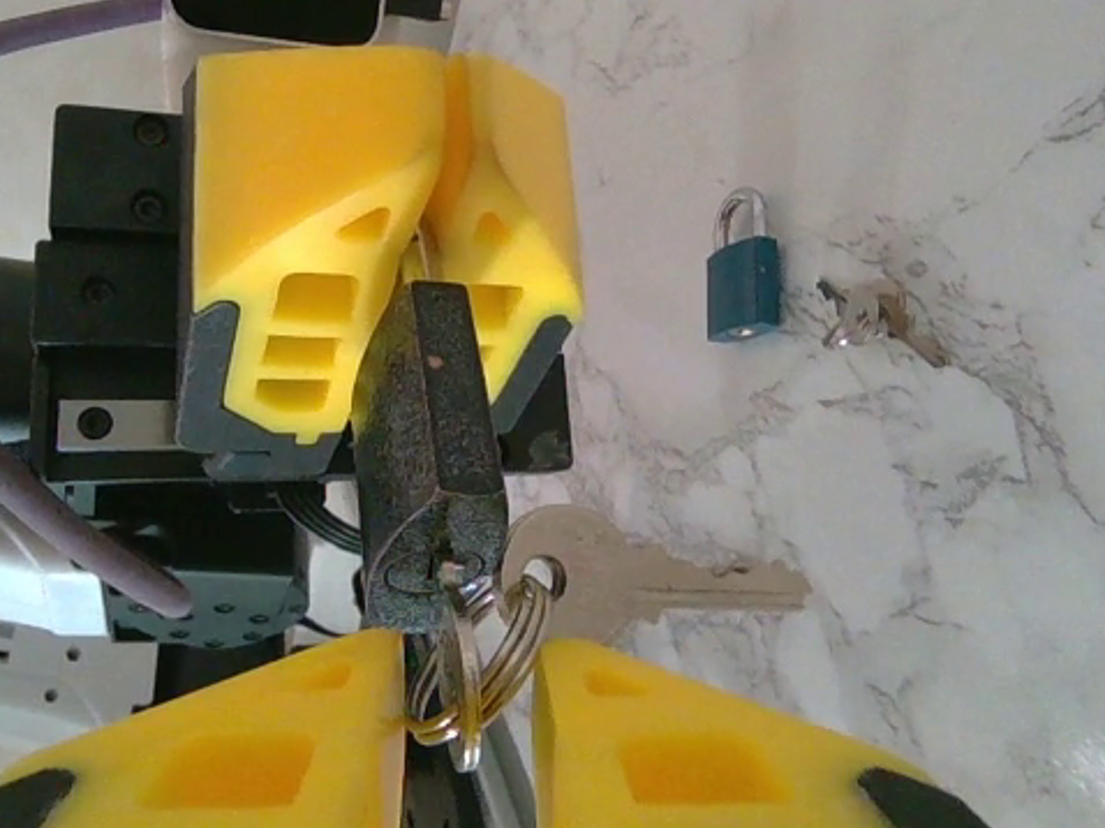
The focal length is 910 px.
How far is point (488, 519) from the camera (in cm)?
8.8
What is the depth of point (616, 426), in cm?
32.1
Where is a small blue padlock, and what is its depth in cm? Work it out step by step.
Location: (743, 267)
Endpoints: (708, 264), (780, 264)
Apparent span = 780 - 708 = 72 px
True span ≈ 2.1 cm
Depth = focal length · true span / apparent span = 910 · 2.1 / 72 = 26.5 cm
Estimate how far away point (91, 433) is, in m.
0.163
